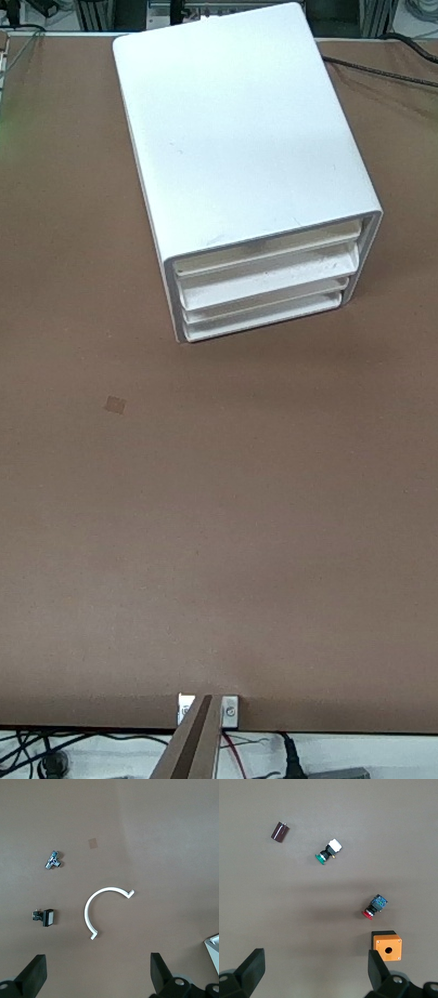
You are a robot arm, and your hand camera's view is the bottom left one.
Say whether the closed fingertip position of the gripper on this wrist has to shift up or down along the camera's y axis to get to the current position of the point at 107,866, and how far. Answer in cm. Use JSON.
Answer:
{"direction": "up", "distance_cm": 13.3}

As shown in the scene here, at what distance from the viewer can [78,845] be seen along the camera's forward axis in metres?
0.547

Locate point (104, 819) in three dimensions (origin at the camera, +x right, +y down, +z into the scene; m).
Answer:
(-0.015, -0.209, 0.539)

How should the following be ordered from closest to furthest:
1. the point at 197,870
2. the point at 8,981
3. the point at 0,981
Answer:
1. the point at 8,981
2. the point at 197,870
3. the point at 0,981

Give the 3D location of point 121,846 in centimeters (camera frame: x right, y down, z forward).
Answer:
(3.7, -12.8, 54.4)

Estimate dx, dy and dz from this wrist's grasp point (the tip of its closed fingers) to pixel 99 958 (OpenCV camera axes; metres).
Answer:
(-0.023, 0.165, 0.411)

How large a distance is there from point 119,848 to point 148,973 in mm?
416

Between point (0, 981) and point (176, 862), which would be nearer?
point (176, 862)

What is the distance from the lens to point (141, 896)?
554 millimetres

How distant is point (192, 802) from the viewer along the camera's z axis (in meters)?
0.527

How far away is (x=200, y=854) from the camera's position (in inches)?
21.20

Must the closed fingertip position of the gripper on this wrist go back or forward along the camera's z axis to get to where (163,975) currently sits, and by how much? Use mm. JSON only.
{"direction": "back", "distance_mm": 50}

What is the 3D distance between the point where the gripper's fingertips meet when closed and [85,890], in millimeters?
404

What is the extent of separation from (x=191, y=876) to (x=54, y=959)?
20.25 inches

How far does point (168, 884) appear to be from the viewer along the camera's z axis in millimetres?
549

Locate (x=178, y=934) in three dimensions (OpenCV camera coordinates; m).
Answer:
(0.220, 0.147, 0.561)

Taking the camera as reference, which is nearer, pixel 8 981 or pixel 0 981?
pixel 8 981

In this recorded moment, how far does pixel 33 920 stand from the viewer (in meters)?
0.571

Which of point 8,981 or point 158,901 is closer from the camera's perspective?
point 8,981

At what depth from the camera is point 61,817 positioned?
0.542 m

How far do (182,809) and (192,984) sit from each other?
54.5cm

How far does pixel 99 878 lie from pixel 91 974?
1.043 feet

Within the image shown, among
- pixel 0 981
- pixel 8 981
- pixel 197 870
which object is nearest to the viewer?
pixel 8 981

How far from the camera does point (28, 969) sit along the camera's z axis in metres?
0.123

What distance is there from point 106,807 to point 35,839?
0.238m

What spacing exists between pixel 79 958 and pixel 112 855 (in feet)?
1.141

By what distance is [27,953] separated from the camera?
58.1 cm
